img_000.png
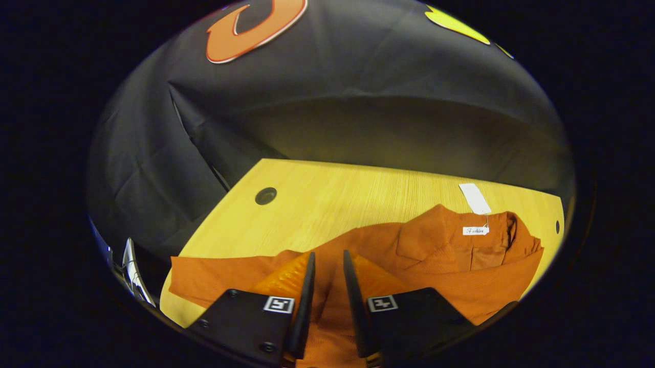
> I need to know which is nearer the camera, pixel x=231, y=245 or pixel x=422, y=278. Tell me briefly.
Looks like pixel x=422, y=278.
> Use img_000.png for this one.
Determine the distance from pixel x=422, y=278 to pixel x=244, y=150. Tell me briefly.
Roughly 55.9 cm in a straight line.
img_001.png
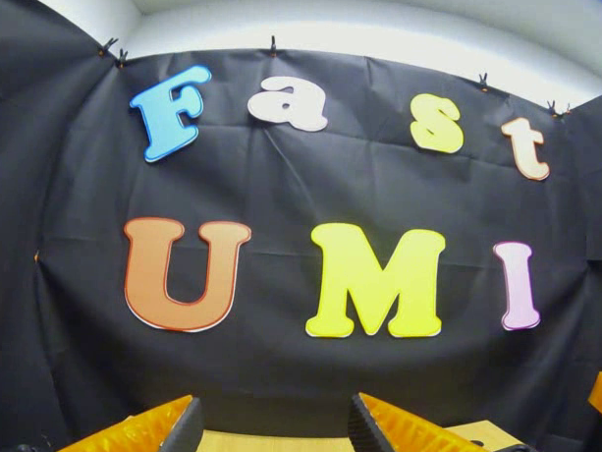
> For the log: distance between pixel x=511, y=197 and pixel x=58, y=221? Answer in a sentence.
It comes to 136.1 cm.
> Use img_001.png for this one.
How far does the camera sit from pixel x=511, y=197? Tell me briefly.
Maybe 86.1 cm.
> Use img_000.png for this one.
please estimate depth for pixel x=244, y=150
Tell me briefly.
Roughly 46.2 cm from the viewpoint.
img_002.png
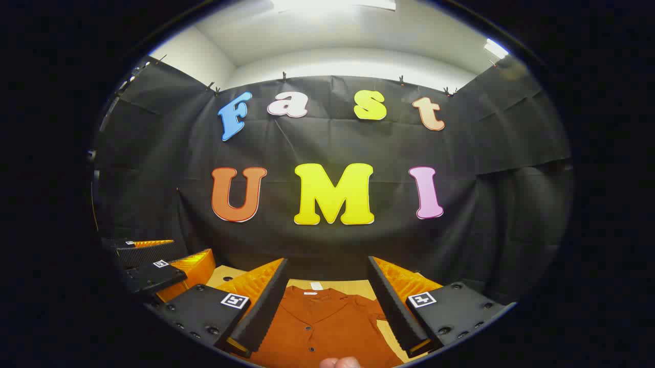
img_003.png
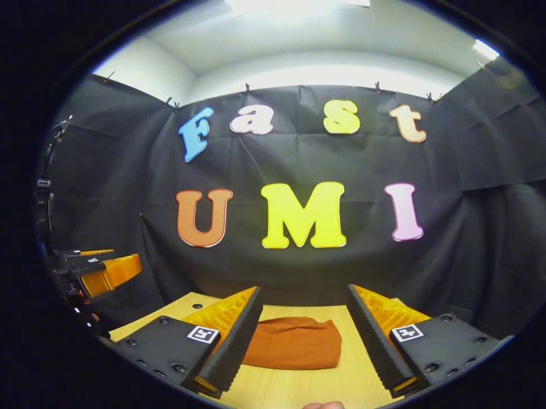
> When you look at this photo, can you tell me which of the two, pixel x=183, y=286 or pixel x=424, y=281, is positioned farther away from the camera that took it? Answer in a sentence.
Pixel x=183, y=286 is the farther one.
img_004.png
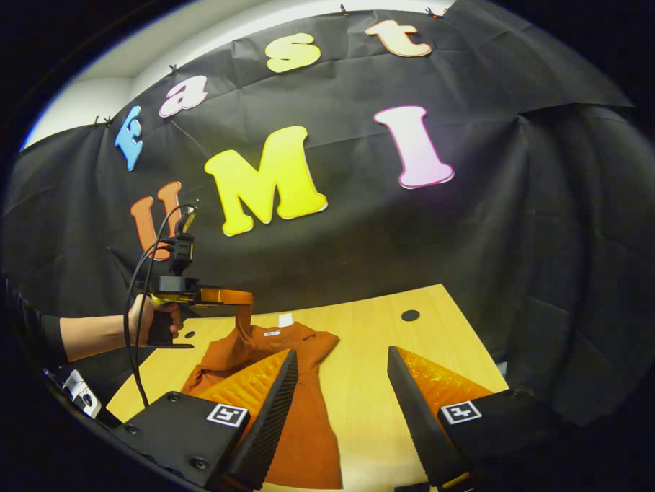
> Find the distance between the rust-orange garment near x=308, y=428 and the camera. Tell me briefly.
Depth: 30.4 cm.
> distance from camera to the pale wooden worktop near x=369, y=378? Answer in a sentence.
I'd say 41.4 cm.
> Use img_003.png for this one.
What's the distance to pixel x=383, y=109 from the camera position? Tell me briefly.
Somewhere near 77.0 cm.
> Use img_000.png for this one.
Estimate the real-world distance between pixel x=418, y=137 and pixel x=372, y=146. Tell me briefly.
approx 9.6 cm
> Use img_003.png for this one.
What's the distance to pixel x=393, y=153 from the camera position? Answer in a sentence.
Pixel x=393, y=153 sits about 73.8 cm away.
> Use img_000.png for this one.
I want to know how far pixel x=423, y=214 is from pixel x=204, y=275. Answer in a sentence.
The distance is about 40.4 cm.
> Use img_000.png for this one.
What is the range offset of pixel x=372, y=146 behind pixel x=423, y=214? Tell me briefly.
About 9.2 cm.
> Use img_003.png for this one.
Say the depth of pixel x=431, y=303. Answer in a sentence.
The depth is 57.2 cm.
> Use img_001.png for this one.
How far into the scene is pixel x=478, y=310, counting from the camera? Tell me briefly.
Maybe 75.2 cm.
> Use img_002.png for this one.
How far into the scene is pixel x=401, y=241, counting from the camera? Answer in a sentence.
I'd estimate 70.3 cm.
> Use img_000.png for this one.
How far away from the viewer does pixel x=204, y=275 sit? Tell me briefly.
19.9 cm, roughly.
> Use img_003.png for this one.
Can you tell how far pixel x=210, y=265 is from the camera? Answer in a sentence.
It's 82.1 cm away.
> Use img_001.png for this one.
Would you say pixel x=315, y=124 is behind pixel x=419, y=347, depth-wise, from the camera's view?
yep
